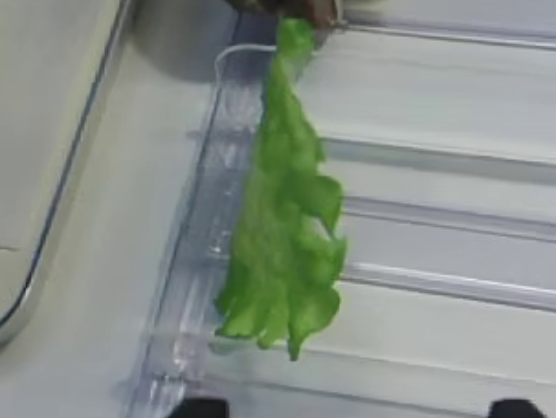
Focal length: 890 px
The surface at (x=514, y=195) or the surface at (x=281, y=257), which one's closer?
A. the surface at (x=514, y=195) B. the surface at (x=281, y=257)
B
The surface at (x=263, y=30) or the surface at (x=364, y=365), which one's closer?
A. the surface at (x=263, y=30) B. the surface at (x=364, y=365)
B
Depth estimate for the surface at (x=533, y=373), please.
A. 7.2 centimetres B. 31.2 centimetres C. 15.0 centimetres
B
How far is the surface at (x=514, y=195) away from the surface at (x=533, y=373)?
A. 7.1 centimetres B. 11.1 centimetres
A
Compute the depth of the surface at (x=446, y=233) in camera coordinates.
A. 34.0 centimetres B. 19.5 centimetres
A
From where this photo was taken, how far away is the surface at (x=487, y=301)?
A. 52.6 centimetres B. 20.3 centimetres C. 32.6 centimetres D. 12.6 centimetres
C
